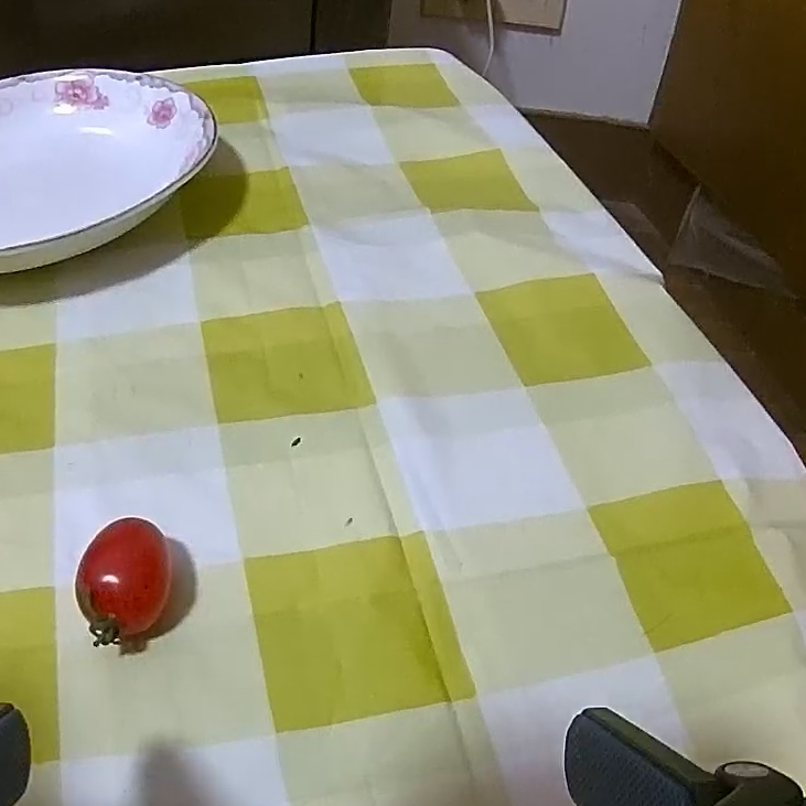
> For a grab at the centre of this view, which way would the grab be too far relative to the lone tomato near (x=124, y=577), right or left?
Right
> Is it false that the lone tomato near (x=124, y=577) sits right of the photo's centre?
Yes
